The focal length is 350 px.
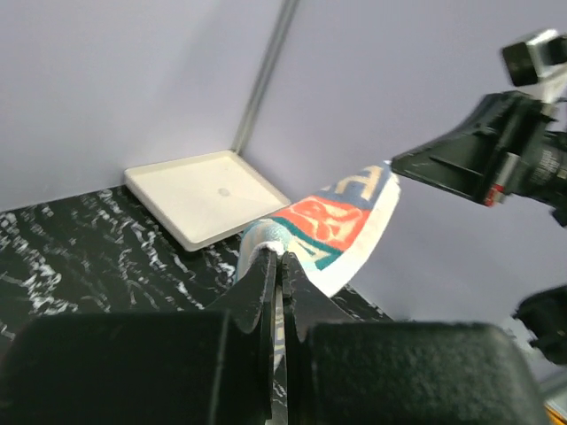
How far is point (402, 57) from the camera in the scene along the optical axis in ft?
2.548

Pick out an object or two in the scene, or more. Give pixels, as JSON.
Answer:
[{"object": "towel", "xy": [341, 221]}]

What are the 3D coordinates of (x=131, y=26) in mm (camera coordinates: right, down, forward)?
(-287, -356, 640)

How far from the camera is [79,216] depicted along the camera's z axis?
0.758 m

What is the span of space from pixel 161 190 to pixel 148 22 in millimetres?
378

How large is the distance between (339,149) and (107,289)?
648 mm

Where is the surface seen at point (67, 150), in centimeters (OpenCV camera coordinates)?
(-45.3, -13.6, 71.4)

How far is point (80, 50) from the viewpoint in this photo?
603 millimetres

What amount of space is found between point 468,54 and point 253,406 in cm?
82.9

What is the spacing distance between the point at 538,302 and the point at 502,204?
26.3 cm

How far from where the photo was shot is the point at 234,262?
2.734 ft

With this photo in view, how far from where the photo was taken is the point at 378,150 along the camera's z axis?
2.865 feet

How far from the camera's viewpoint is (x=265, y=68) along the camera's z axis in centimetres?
97.8

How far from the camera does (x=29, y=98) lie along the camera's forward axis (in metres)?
0.595

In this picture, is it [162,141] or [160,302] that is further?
[162,141]

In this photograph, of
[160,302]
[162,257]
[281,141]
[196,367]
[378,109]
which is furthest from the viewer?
[281,141]

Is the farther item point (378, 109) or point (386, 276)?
point (386, 276)

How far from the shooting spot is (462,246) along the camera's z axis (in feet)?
2.673
